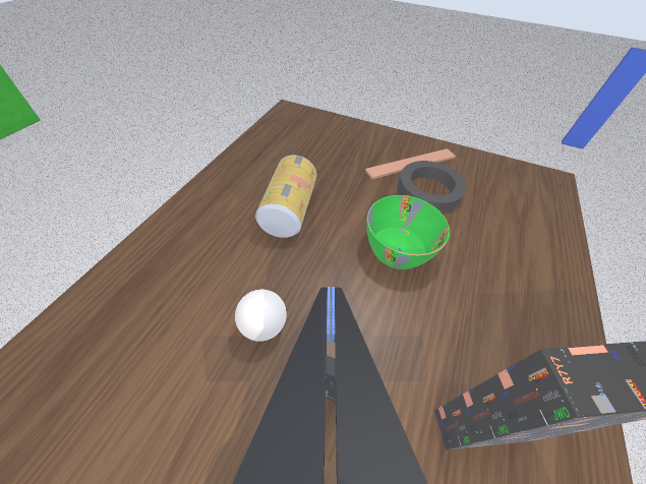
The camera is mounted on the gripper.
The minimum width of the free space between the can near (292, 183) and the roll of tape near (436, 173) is 14.3 centimetres.
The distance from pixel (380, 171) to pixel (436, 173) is 10.0 centimetres.
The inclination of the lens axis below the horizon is 51°.
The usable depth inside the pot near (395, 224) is 5.2 centimetres.
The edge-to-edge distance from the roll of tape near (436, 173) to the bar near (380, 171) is 0.8 centimetres.
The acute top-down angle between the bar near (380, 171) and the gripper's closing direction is 25°.
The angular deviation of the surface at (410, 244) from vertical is 90°.
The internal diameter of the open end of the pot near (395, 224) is 10.7 centimetres.
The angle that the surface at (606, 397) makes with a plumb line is 90°.
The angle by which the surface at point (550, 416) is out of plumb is 0°.
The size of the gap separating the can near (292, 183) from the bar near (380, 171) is 11.0 centimetres.
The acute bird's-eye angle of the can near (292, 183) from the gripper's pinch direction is 81°.
